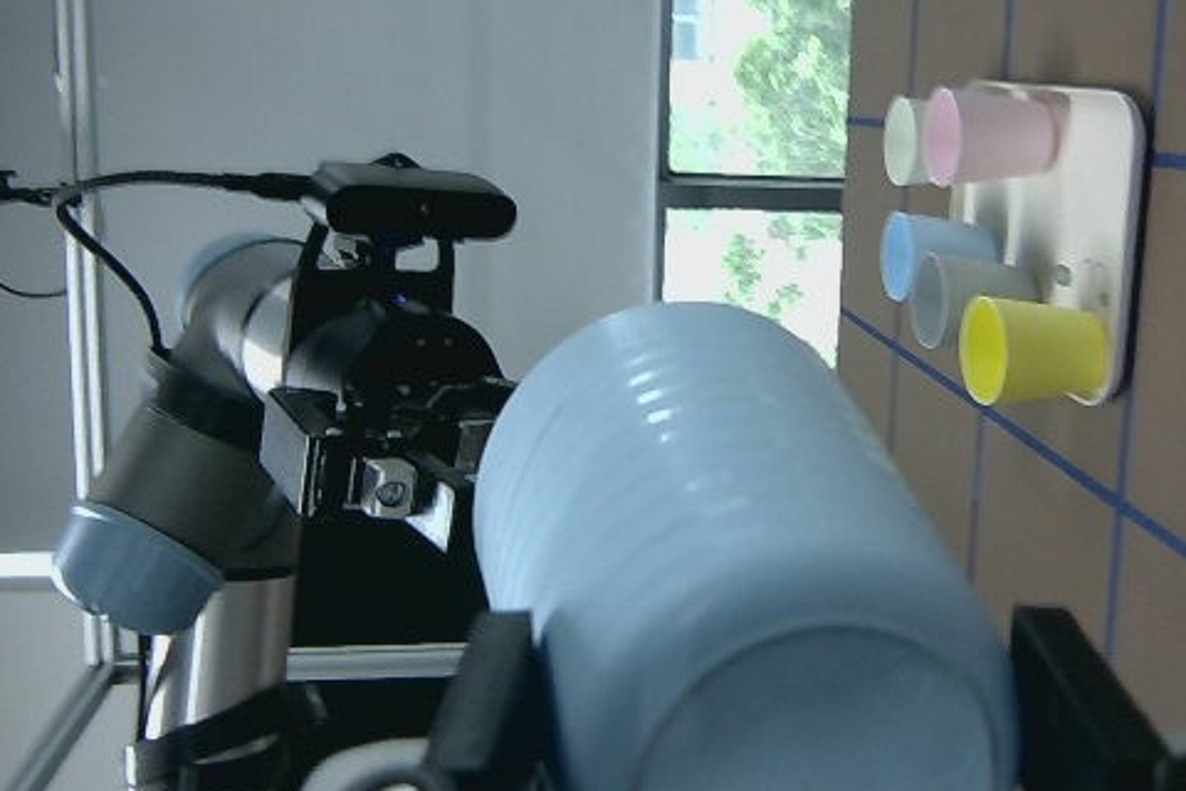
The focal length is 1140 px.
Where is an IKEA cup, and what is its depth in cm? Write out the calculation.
Position in the image: (982, 132)
Endpoints: (925, 135), (1056, 135)
Apparent size = 1056 - 925 = 131 px
Real size: about 9.9 cm
Depth = focal length * real size / apparent size = 1140 * 9.9 / 131 = 86.2 cm
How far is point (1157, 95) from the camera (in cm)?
74.4
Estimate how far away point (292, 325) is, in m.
0.450
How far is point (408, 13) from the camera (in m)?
2.306
